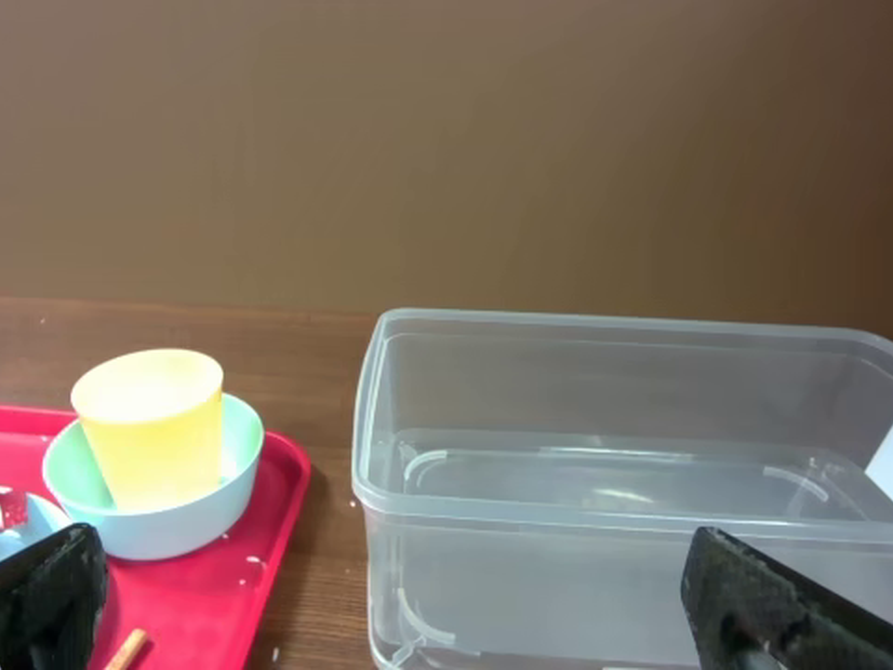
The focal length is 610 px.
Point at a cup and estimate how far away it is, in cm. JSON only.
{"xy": [146, 399], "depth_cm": 30.8}
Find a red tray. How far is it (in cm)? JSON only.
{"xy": [190, 598], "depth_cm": 30.1}
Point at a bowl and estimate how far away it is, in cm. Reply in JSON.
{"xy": [146, 533], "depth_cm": 30.1}
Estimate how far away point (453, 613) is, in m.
0.263
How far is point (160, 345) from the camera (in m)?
0.551
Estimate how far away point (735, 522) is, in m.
0.217
